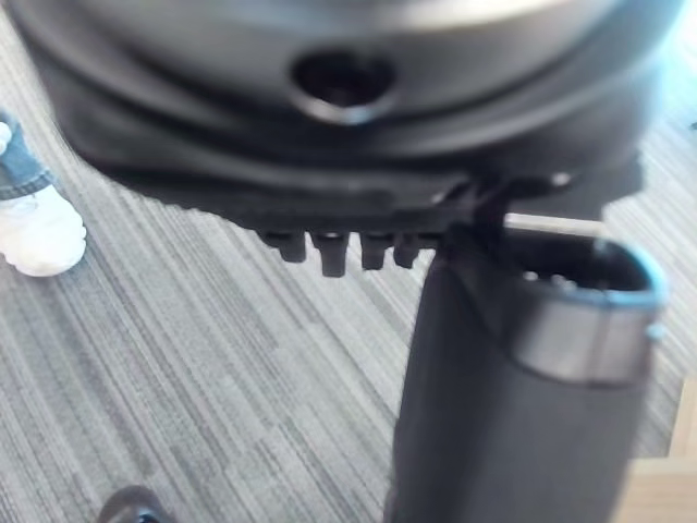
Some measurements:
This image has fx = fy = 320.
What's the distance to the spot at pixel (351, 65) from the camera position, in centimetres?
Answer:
3.9 cm
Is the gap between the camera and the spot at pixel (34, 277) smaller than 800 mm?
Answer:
yes
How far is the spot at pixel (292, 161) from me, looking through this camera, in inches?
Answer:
1.8 in
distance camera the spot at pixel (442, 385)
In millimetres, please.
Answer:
53 mm
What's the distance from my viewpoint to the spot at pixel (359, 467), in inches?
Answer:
18.8 in
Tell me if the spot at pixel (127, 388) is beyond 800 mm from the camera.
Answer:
no
